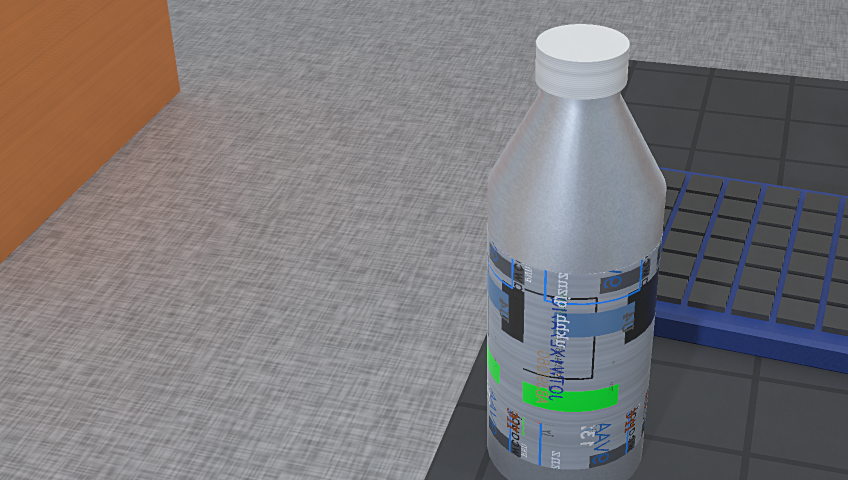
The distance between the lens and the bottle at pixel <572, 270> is 412 mm.
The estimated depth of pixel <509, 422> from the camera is 461 mm.
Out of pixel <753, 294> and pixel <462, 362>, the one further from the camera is pixel <462, 362>.
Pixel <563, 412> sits 445 mm from the camera.
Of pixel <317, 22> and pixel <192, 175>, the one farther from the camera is pixel <317, 22>.
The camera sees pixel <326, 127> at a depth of 2456 mm.
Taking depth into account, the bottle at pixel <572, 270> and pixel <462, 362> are 1417 mm apart.
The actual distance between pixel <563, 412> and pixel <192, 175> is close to 1932 mm.
